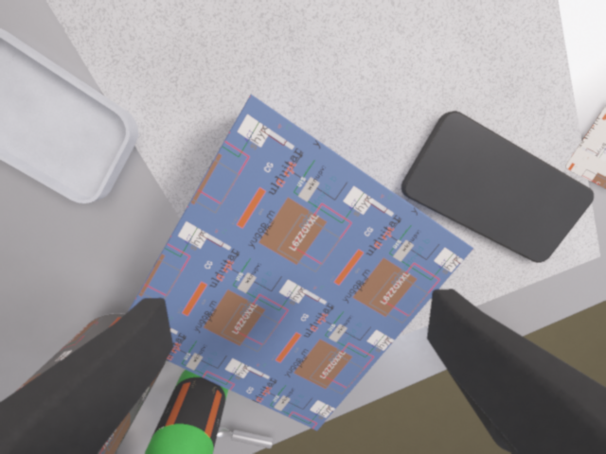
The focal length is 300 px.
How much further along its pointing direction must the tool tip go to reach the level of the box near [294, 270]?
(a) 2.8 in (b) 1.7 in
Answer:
a
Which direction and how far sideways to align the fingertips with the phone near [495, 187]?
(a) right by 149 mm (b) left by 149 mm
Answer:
a
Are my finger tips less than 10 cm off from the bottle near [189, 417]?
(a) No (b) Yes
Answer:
a
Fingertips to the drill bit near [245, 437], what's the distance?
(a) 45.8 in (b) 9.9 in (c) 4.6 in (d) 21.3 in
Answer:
b
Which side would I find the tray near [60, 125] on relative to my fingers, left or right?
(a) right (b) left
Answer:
b
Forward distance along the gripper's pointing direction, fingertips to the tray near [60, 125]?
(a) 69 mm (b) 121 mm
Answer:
b
